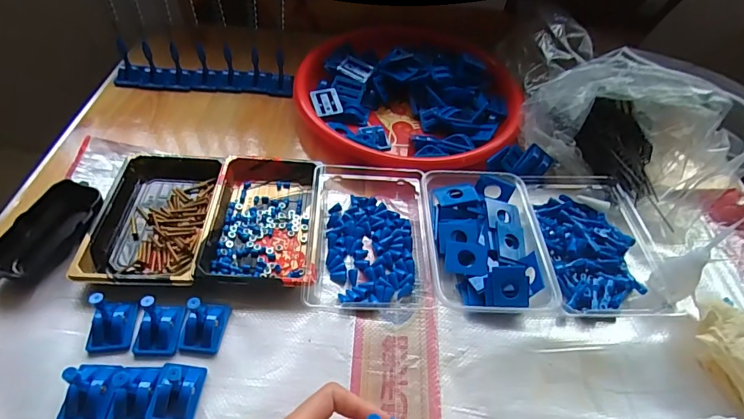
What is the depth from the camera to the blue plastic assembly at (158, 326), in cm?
35.5
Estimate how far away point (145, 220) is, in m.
0.433
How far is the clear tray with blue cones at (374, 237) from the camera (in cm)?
44.6
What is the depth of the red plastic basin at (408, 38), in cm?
58.8
